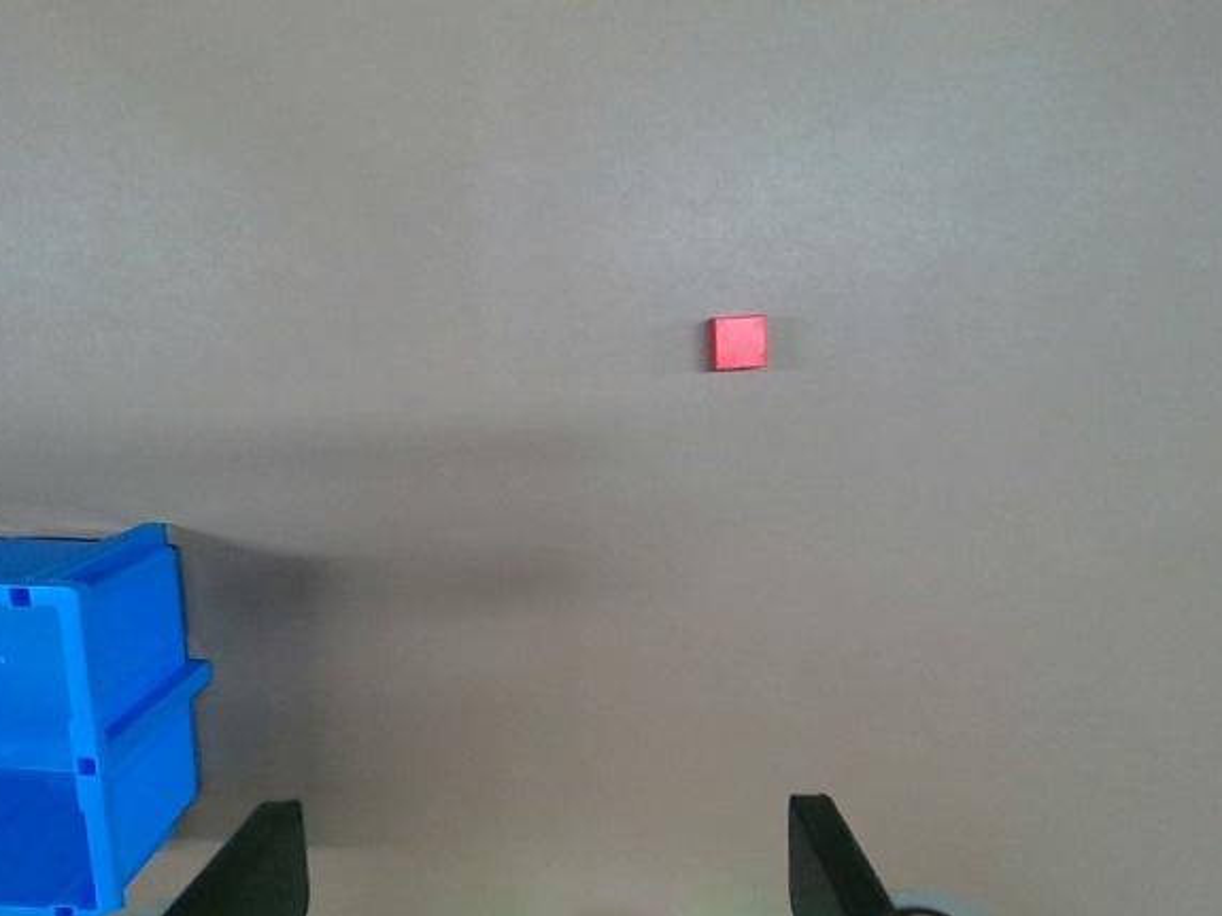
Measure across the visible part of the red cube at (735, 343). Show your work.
True size ≈ 3.8 cm
Edge pixels: (710, 343), (766, 343)
Size in pixels = 766 - 710 = 56 px
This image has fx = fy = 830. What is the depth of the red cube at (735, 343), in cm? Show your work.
Depth = focal length * true size / size in pixels = 830 * 3.8 / 56 = 56.3 cm
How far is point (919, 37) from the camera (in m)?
0.538
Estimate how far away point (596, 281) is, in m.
0.588
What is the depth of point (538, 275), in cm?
58.8
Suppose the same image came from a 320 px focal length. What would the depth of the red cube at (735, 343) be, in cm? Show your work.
Depth = focal length * true size / size in pixels = 320 * 3.8 / 56 = 21.7 cm
